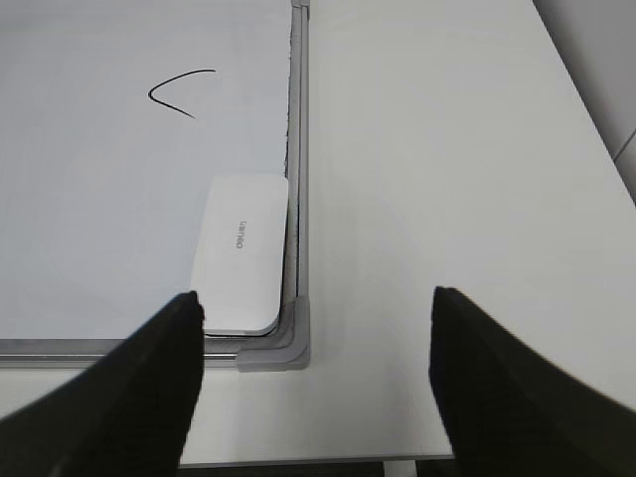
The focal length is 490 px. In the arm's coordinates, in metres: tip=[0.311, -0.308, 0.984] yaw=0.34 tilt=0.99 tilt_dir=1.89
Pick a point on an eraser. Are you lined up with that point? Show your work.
Eraser: at (240, 253)
Where the gripper would land if lowered straight down: (303, 447)
Error right in the image ≈ -0.045 m
Error up in the image ≈ 0.126 m
Image right, in the arm's axes = (cos(yaw), sin(yaw)) = (cos(0.34), sin(0.34)) = (0.943, 0.333)
Image up, in the arm's axes = (-sin(yaw), cos(yaw)) = (-0.333, 0.943)
Move = error right × image right + error up × image up = -0.045 × (0.943, 0.333) + 0.126 × (-0.333, 0.943) = (-0.084, 0.104) m
Target = tip + move = (0.311, -0.308) + (-0.084, 0.104) = (0.227, -0.204) m
Length of the move = √((-0.084)² + 0.104²) = 0.134 m
Lined up (within 0.02 m)? 0.134 ≥ 0.02, so no
